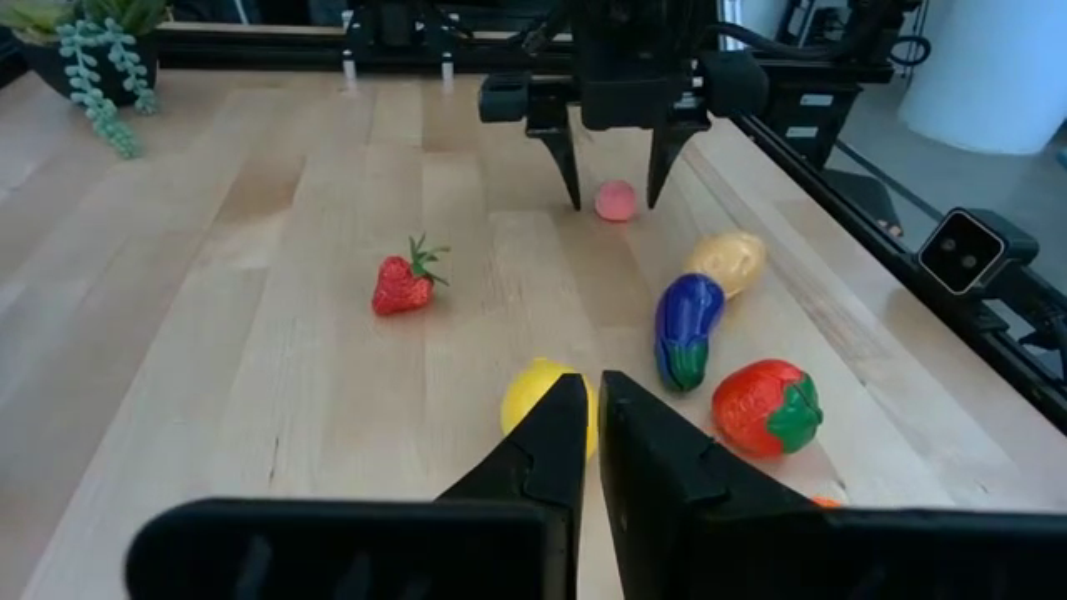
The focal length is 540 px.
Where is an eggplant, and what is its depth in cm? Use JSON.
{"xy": [691, 305], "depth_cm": 28.9}
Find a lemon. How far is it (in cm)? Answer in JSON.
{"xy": [542, 367], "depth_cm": 23.9}
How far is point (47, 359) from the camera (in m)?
0.264
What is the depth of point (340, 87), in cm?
56.6
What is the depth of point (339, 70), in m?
0.599
